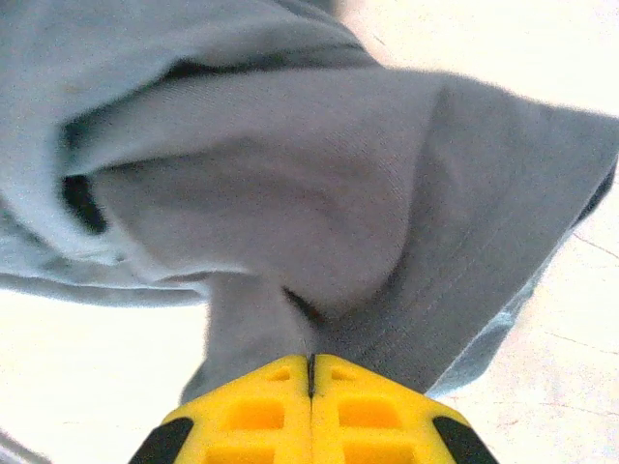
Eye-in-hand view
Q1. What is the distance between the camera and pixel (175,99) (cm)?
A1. 9.6 centimeters

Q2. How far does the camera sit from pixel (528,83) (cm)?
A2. 13.0 centimeters

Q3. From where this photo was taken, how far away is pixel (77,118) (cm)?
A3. 9.3 centimeters

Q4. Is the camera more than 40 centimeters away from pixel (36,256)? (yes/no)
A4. no

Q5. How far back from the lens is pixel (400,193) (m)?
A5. 0.107 meters

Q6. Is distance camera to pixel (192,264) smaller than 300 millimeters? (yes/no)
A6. yes

